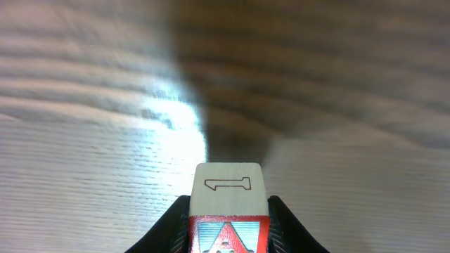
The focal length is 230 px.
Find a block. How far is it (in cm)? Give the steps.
Pixel: (228, 209)
Edge pixels: (190, 208), (267, 208)
Span in the image = 267 - 190 = 77 px
Physical span ~ 2.8 cm
Depth = focal length * physical span / span in the image = 230 * 2.8 / 77 = 8.4 cm
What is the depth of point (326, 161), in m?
0.126
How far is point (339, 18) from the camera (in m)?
0.092
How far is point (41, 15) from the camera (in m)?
0.091
